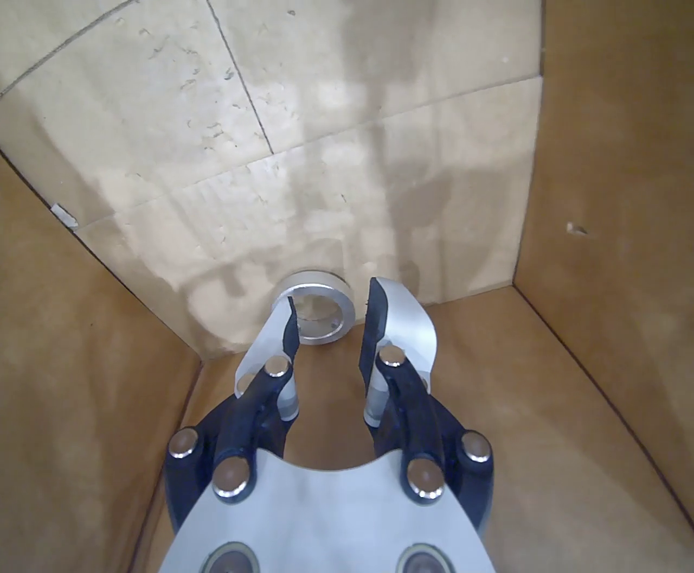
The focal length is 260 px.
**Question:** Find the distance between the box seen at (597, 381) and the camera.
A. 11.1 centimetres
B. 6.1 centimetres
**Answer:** A

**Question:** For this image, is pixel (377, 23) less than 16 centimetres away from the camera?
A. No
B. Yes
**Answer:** B

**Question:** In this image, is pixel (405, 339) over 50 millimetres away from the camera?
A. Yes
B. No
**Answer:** A

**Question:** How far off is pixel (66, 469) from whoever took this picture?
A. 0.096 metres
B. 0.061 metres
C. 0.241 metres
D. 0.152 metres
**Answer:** A

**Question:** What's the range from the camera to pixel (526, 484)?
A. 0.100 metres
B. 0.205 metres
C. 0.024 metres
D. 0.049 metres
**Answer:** A

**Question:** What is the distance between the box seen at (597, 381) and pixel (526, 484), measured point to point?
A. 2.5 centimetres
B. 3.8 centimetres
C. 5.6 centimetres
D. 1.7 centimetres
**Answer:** C

